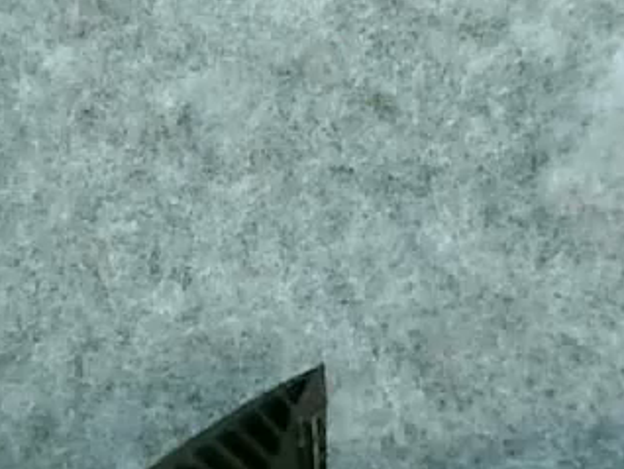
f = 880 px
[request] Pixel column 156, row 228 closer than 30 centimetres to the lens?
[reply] Yes.
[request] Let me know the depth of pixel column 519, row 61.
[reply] 12.9 centimetres.
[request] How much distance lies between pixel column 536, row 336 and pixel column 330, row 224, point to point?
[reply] 3.4 centimetres.
